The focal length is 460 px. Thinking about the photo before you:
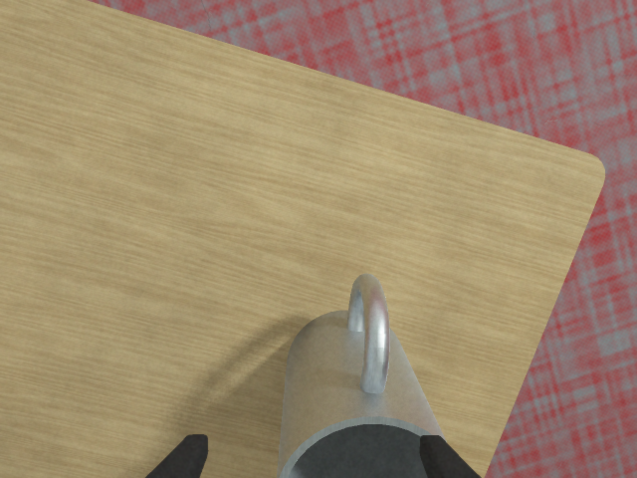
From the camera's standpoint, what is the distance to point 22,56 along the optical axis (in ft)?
0.77

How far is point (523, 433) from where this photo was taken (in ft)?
0.94

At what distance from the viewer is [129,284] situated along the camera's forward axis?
0.26 meters

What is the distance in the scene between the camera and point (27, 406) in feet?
0.90

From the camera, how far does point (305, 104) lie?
24.3 centimetres

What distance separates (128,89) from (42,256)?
4.13 inches

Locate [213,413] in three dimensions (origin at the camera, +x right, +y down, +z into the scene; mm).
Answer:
(-64, 106, 279)

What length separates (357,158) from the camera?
0.25m

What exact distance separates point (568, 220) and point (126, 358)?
26.7cm

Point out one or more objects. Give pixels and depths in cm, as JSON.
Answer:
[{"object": "mug", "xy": [351, 399], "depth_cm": 17.5}]

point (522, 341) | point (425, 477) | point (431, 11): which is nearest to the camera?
point (425, 477)

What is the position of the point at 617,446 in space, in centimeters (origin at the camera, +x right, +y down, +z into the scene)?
(19.0, 13.2, 29.2)

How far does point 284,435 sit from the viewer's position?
0.19 meters

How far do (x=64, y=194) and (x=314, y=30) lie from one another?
16.0 centimetres

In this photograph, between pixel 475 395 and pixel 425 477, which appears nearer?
pixel 425 477

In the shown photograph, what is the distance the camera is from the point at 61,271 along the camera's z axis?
25.8 cm

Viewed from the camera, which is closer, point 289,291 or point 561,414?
point 289,291

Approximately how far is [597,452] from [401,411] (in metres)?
0.20
